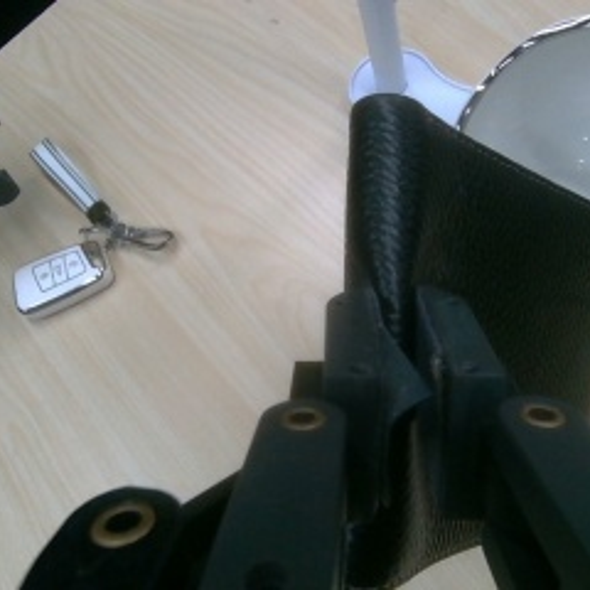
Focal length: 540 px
Let me know the length of the fob. Use inches. Answer in JSON.
Answer: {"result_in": 2.6}
